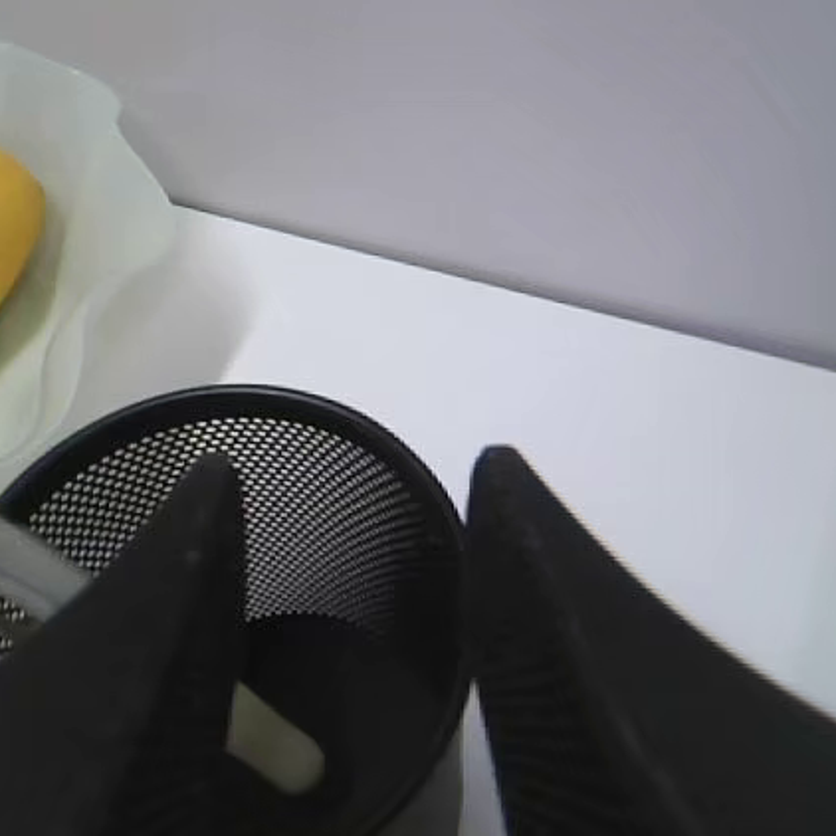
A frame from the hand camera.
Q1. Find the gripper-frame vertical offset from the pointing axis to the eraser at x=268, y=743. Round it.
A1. 7 centimetres down.

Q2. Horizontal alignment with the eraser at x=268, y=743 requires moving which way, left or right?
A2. Left.

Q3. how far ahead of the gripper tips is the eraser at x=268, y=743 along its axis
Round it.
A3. Approximately 3 centimetres.

